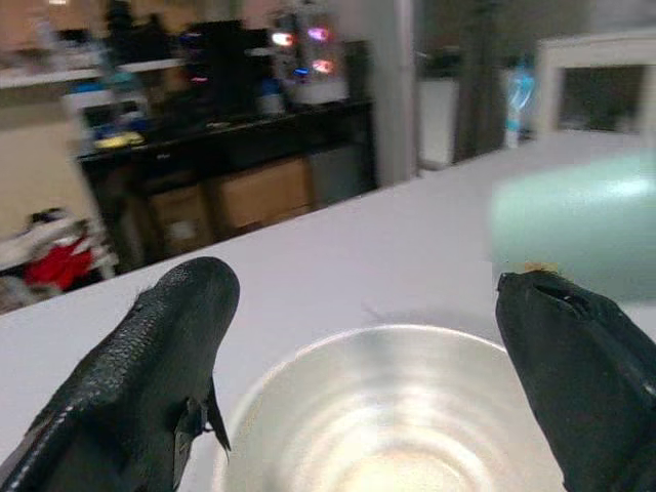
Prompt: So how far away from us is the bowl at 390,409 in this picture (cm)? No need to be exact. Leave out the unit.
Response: 22

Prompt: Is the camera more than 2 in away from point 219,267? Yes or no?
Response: Yes

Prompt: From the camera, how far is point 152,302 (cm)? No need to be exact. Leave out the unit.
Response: 7

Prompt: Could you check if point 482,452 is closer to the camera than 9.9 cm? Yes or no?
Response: No

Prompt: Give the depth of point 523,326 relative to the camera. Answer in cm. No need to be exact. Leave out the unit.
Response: 9

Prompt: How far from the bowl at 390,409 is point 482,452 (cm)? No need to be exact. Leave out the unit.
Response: 5

